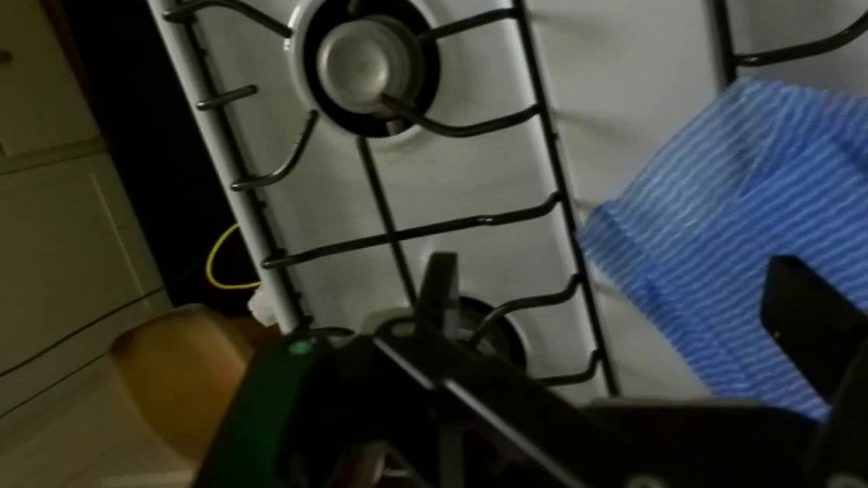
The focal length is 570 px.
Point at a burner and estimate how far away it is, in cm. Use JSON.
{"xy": [367, 61], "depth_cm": 37.2}
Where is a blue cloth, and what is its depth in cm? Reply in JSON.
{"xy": [837, 179], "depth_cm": 28.5}
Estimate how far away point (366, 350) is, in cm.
11.4
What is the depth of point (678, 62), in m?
0.323
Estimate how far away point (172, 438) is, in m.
0.295
